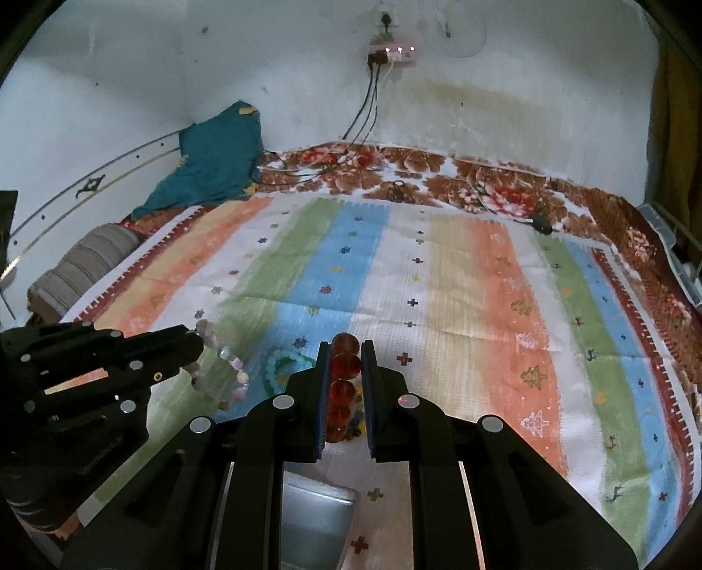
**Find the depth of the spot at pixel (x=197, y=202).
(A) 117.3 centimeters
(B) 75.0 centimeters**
B

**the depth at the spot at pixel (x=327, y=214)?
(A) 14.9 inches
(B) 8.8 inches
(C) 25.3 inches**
C

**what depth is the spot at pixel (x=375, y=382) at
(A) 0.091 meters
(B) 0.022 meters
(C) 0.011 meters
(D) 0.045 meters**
A

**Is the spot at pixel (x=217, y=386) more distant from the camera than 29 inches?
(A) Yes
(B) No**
B

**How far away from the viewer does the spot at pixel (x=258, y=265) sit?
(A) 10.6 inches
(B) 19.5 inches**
B

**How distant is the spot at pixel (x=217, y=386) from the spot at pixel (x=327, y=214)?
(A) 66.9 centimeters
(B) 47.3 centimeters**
B

